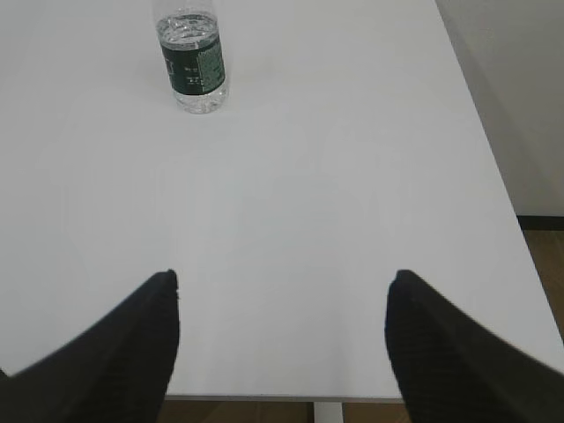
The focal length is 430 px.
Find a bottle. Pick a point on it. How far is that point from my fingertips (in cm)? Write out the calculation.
Where the fingertips would meet: at (279, 286), depth ~ 12.1 cm
Bottle: at (192, 61), depth ~ 41.6 cm
Forward = object depth - fingertip depth = 41.6 - 12.1 = 29.5 cm
Right of the fingertips ~ -8.7 cm
Down from the fingertips ~ -15.4 cm
Straight-line distance = sqrt(forward**2 + right**2 + down**2) = sqrt(29.5**2 + (-8.7)**2 + (-15.4)**2) = 34.4 cm
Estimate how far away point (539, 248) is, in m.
1.253
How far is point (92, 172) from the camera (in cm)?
42.6
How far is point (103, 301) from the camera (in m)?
0.347
